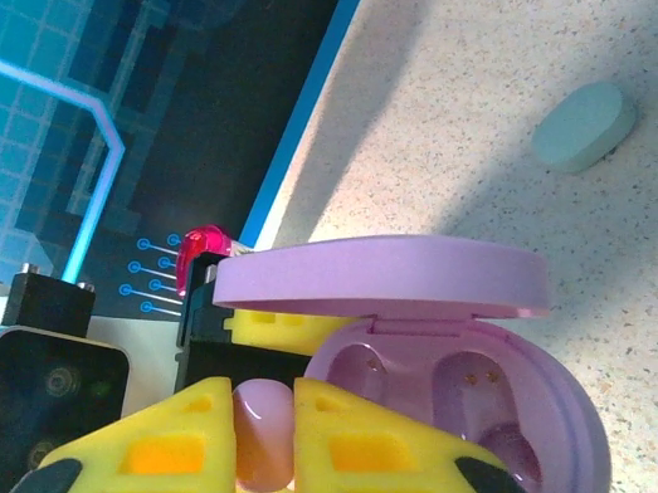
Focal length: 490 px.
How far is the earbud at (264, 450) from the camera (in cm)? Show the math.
Actual size ≈ 1.9 cm
Edge pixels: (264, 379), (264, 492)
Size in the image = 492 - 379 = 113 px
Distance from the camera = focal length × actual size / size in the image = 490 × 1.9 / 113 = 8.2 cm
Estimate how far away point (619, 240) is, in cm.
29.2
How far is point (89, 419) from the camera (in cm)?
13.2
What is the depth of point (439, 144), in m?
0.44
